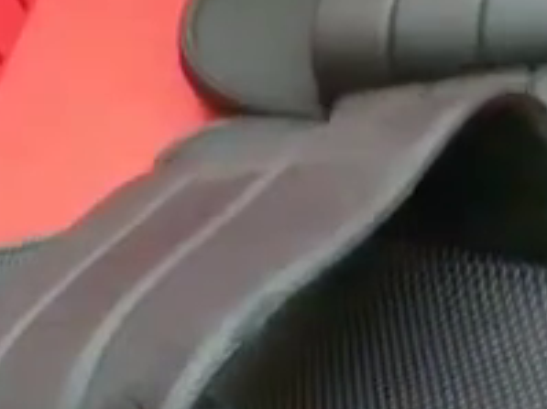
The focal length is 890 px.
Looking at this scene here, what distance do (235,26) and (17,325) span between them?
0.221 m

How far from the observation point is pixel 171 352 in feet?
0.354

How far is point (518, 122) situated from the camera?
0.546 ft

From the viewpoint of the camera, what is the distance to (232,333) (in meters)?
0.107

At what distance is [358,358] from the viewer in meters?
0.176

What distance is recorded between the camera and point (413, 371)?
6.93 inches

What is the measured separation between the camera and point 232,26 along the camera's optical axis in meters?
0.339

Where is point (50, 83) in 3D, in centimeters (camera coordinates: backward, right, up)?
(-37.0, -9.4, 5.2)

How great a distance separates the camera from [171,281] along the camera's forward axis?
0.407 feet

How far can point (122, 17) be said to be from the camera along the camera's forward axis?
38.2 centimetres

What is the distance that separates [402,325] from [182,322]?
7.8cm

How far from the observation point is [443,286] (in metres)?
0.186

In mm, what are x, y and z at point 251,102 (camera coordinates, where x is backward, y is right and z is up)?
(-317, -9, 35)

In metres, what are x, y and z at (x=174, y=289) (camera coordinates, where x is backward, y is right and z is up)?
(-0.122, -0.014, -0.012)
